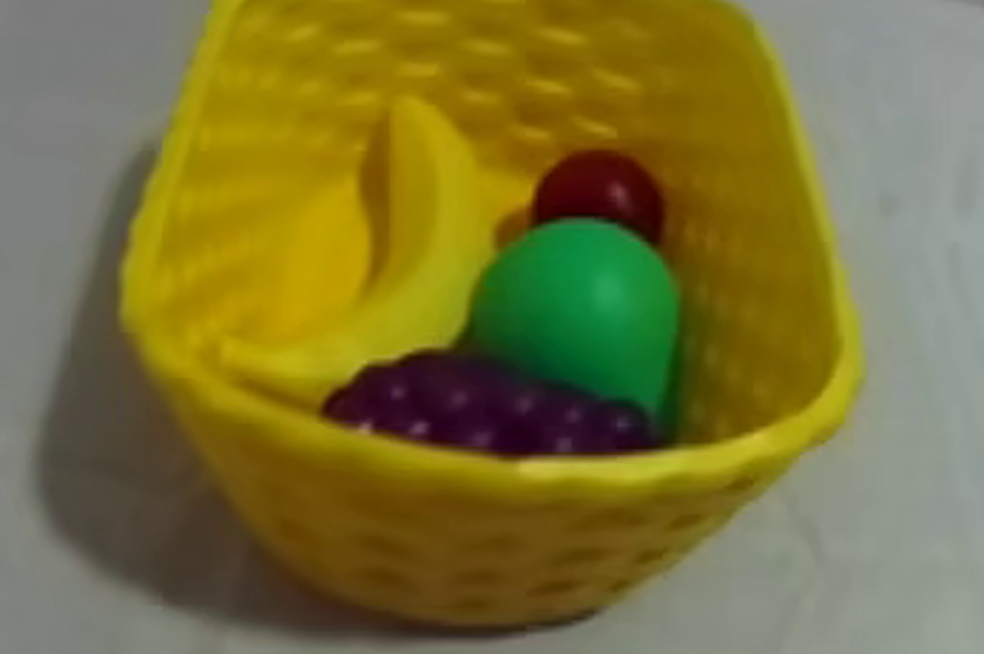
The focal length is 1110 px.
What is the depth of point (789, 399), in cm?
27.9
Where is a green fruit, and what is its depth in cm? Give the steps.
Location: (575, 302)
Opposite edges: (486, 270), (674, 334)
Size in pixels = √((674 − 486)² + (334 − 270)²) = 199 px
Physical size ≈ 6.1 cm
Depth = focal length × physical size ÷ size in pixels = 1110 × 6.1 ÷ 199 = 34.0 cm
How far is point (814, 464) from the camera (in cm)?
36.9
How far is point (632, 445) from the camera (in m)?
0.301
